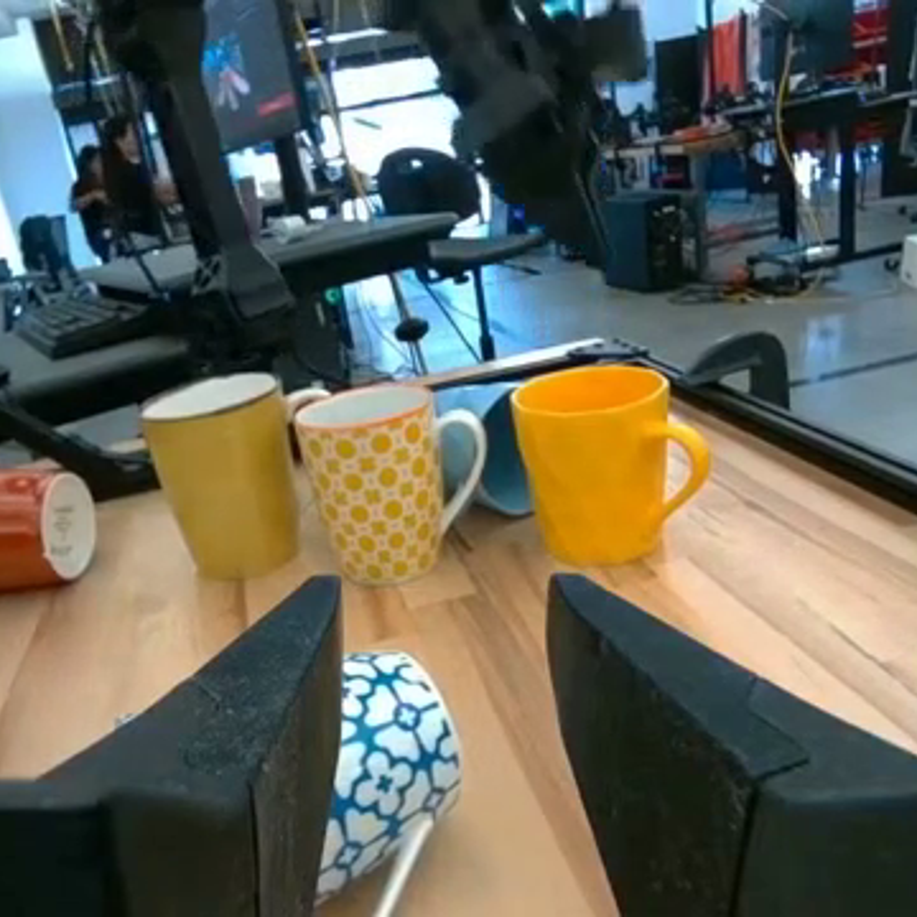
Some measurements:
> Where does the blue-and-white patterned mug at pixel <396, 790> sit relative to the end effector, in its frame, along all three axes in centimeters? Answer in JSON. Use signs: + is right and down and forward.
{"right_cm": -0.5, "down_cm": 14.2, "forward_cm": 12.3}
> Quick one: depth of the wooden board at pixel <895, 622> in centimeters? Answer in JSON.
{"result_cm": 38.5}
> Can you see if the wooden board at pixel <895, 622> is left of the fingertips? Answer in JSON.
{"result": false}
